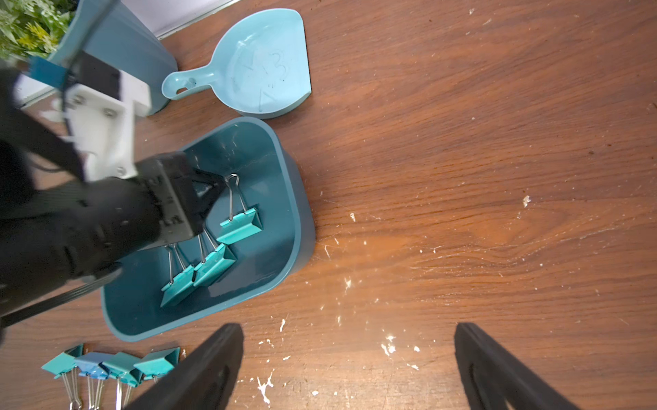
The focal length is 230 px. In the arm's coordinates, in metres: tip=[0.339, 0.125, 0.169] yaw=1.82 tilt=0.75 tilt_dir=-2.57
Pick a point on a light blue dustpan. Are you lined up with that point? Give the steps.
Light blue dustpan: pixel (256, 73)
Spot straight below the gripper: (378, 294)
Error right in the picture ≈ -0.157 m
Error up in the picture ≈ 0.273 m
Picture right, in the arm's axes = (cos(yaw), sin(yaw)) = (cos(1.82), sin(1.82)) = (-0.247, 0.969)
Picture up, in the arm's axes = (-sin(yaw), cos(yaw)) = (-0.969, -0.247)
Move = error right × picture right + error up × picture up = -0.157 × (-0.247, 0.969) + 0.273 × (-0.969, -0.247) = (-0.226, -0.220) m
Goal = tip + move = (0.339, 0.125) + (-0.226, -0.220) = (0.113, -0.095) m
Distance to move = √((-0.226)² + (-0.220)²) = 0.315 m
Lined up (within 0.02 m)? 0.315 ≥ 0.02, so no
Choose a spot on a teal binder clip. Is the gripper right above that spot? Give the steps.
Teal binder clip: pixel (158, 363)
Spot straight below the gripper: (378, 294)
Error right in the picture ≈ -0.270 m
Error up in the picture ≈ -0.084 m
Picture right, in the arm's axes = (cos(yaw), sin(yaw)) = (cos(1.82), sin(1.82)) = (-0.247, 0.969)
Picture up, in the arm's axes = (-sin(yaw), cos(yaw)) = (-0.969, -0.247)
Move = error right × picture right + error up × picture up = -0.270 × (-0.247, 0.969) + (-0.084) × (-0.969, -0.247) = (0.148, -0.241) m
Goal = tip + move = (0.339, 0.125) + (0.148, -0.241) = (0.487, -0.116) m
Distance to move = √(0.148² + (-0.241)²) = 0.283 m
Lined up (within 0.02 m)? 0.283 ≥ 0.02, so no
